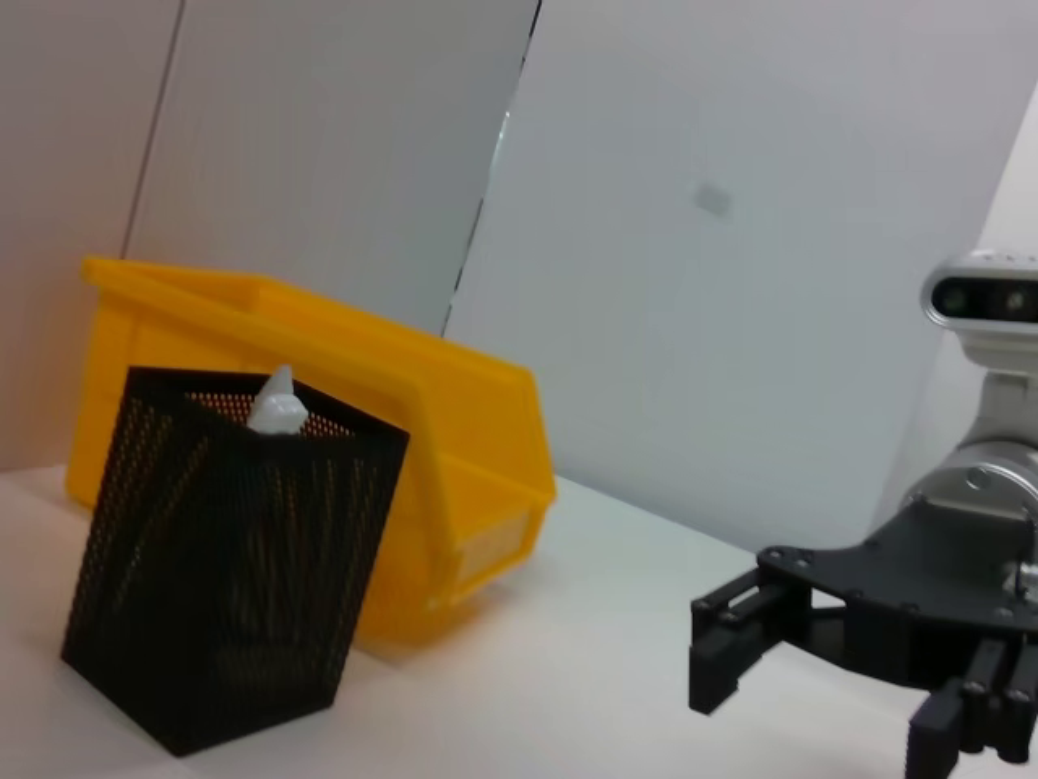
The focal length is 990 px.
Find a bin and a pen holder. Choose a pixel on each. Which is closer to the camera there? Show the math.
Bin: at (474, 499), depth ≈ 53.2 cm
Pen holder: at (229, 559), depth ≈ 30.8 cm
Depths: 30.8 < 53.2
Closer: pen holder
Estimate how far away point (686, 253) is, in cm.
83.0
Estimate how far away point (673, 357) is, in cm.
83.9
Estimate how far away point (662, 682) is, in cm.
49.2
